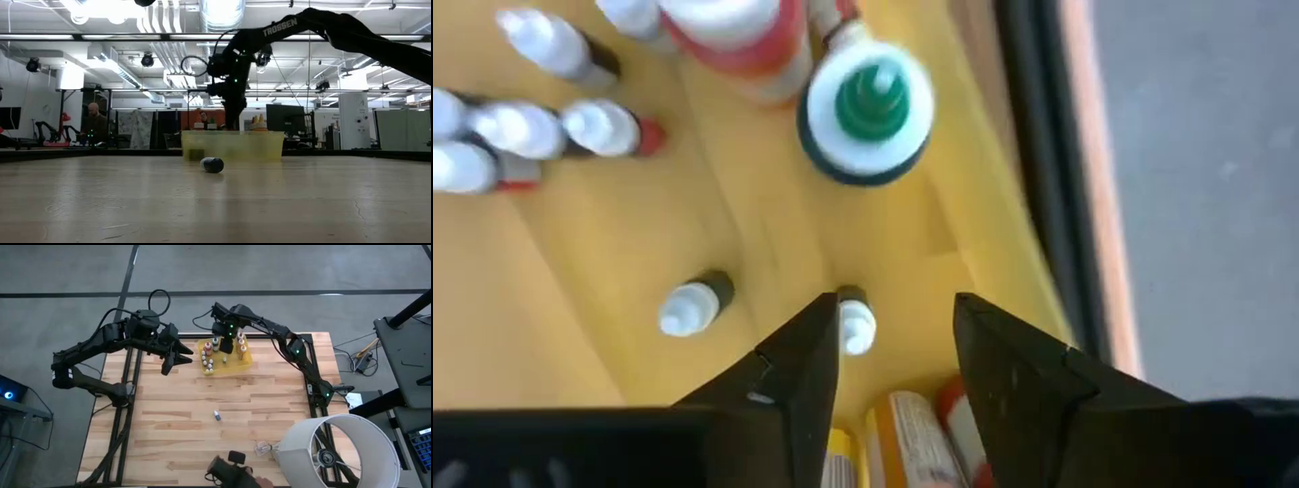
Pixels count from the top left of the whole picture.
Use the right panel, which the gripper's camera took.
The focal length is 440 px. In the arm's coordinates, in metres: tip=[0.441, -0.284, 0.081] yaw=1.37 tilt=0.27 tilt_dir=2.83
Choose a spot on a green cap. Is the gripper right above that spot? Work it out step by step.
Green cap: pixel (866, 109)
Spot straight below the gripper: (879, 263)
Gap right in the image ≈ -0.010 m
Gap up in the image ≈ 0.047 m
Image right, in the arm's axes = (cos(yaw), sin(yaw)) = (cos(1.37), sin(1.37)) = (0.199, 0.980)
Image up, in the arm's axes = (-sin(yaw), cos(yaw)) = (-0.980, 0.199)
Move = gap right × image right + gap up × image up = -0.010 × (0.199, 0.980) + 0.047 × (-0.980, 0.199) = (-0.048, 0.000) m
Target = tip + move = (0.441, -0.284) + (-0.048, 0.000) = (0.393, -0.284) m
Length of the move = √((-0.048)² + 0.000²) = 0.048 m
Lined up (within 0.02 m)? 0.048 ≥ 0.02, so no
